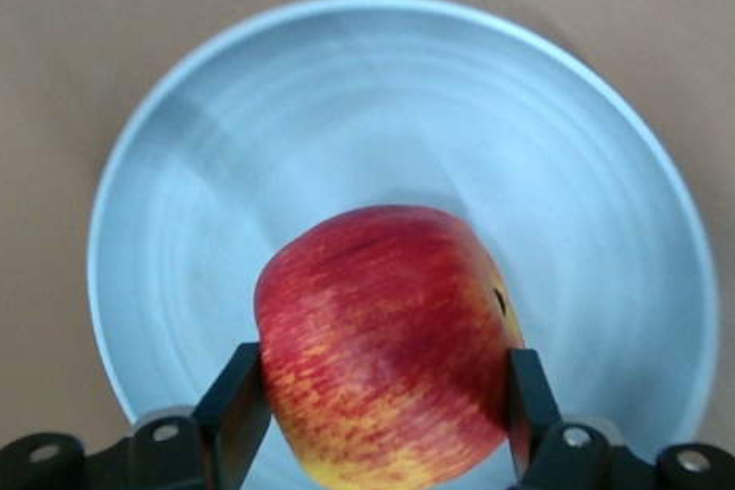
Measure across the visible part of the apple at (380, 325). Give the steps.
Physical span ≈ 6.7 cm
Endpoints: (339, 214), (438, 484)
Span in the image = √((438 - 339)² + (484 - 214)²) = 288 px
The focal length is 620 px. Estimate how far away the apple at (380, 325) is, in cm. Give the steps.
Depth = focal length × physical span / span in the image = 620 × 6.7 / 288 = 14.4 cm
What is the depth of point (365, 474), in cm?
13.6
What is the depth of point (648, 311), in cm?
19.4
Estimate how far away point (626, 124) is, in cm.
18.0
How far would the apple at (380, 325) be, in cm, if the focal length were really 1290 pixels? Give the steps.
Depth = focal length × physical span / span in the image = 1290 × 6.7 / 288 = 30.0 cm
